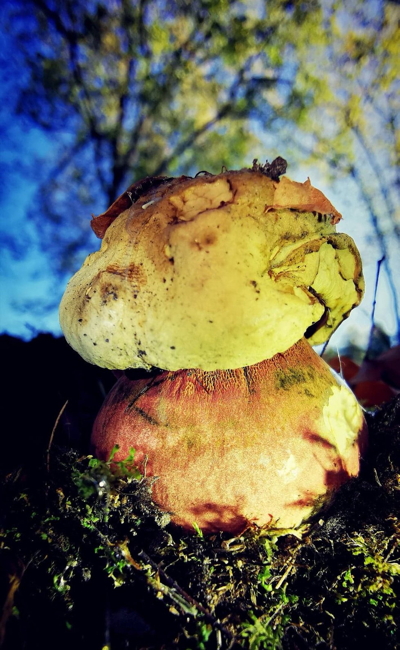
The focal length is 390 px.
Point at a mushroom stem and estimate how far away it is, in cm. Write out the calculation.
Position in the image: (238, 439)
Edges: (92, 439), (363, 439)
Size in pixels = 363 - 92 = 271 px
Physical size ~ 8.7 cm
Distance from the camera = focal length * physical size / size in pixels = 390 * 8.7 / 271 = 12.5 cm
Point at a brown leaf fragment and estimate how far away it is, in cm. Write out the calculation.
Position in the image: (125, 202)
Edges: (92, 229), (167, 176)
Size in pixels = sqrt((167 - 92)**2 + (229 - 176)**2) = 92 px
Physical size ~ 3.3 cm
Distance from the camera = focal length * physical size / size in pixels = 390 * 3.3 / 92 = 14.0 cm
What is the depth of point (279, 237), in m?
0.120
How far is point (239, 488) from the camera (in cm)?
11.9
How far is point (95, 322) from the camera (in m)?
0.117
